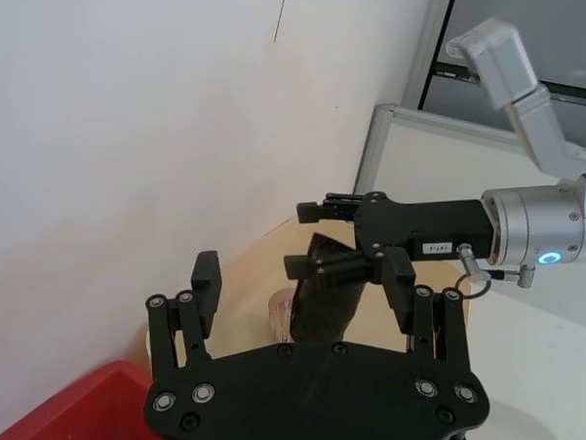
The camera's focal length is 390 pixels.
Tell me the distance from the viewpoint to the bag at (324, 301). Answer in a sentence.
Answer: The distance from the camera to the bag at (324, 301) is 27.7 centimeters.
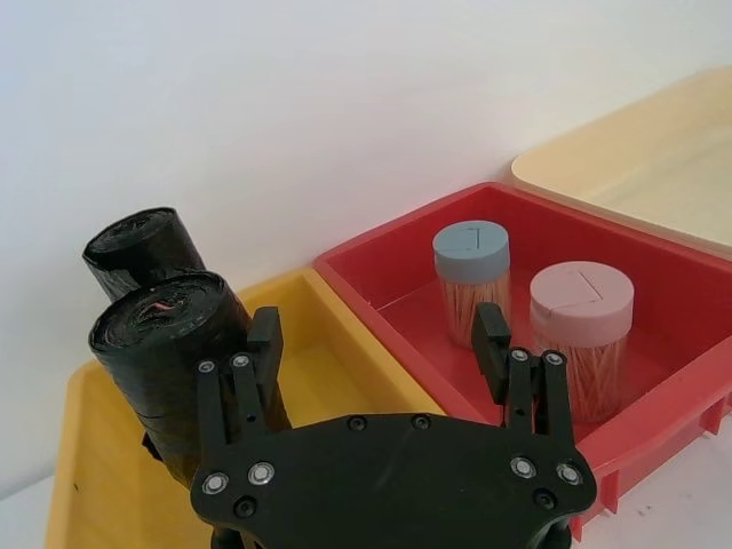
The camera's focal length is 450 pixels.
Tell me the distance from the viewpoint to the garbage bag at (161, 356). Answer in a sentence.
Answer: The distance from the camera to the garbage bag at (161, 356) is 14.1 centimeters.
